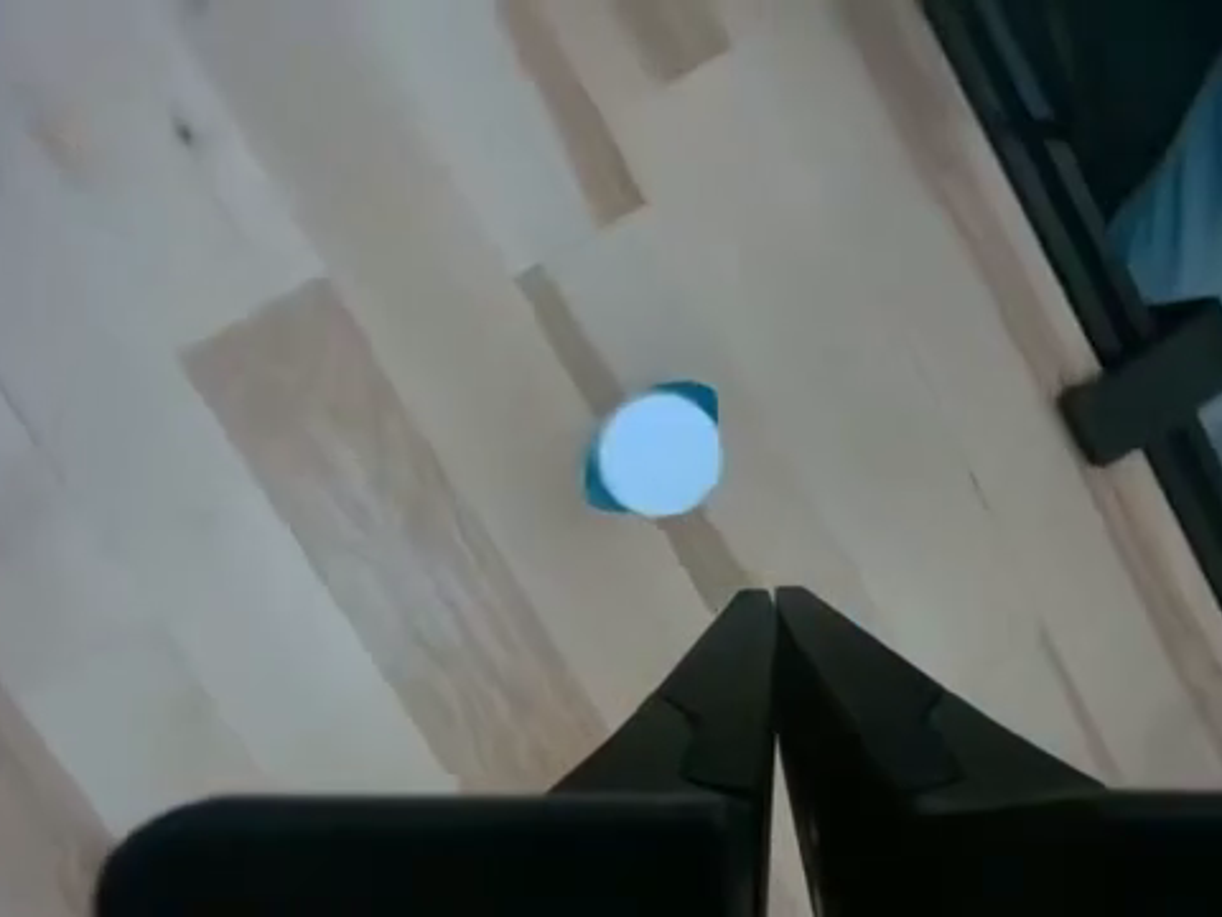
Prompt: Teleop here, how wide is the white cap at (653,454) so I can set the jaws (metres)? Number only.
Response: 0.02

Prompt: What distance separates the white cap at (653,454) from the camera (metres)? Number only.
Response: 0.15

